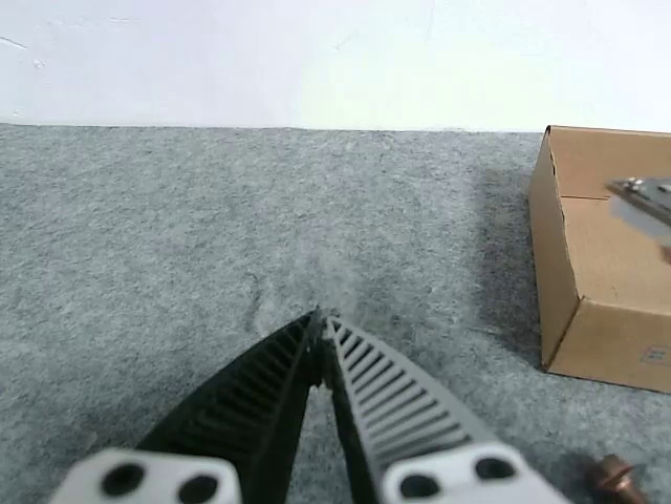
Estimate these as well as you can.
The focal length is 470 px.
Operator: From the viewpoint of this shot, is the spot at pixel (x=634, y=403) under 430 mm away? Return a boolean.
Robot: True
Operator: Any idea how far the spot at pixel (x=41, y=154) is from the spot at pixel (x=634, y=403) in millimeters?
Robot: They're about 452 mm apart.
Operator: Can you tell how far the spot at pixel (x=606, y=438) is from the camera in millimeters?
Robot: About 201 mm.
